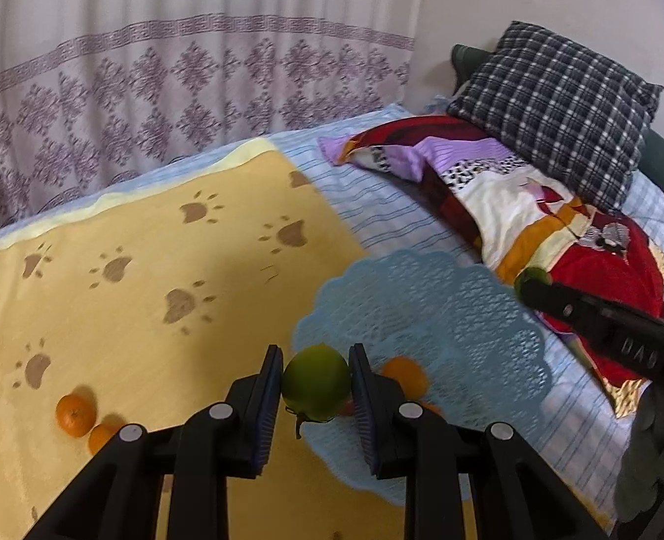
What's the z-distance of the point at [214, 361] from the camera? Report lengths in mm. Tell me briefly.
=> Around 243 millimetres.
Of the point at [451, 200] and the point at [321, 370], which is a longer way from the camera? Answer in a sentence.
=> The point at [451, 200], it's more distant.
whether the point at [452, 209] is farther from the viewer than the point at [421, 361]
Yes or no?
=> Yes
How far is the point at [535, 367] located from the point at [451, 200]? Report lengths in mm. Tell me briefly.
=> About 238 millimetres, straight-line.
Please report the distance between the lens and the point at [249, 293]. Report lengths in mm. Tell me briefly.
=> About 299 millimetres from the camera.
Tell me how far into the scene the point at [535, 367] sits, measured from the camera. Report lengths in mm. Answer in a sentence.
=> The camera is 207 millimetres from the point at [535, 367].
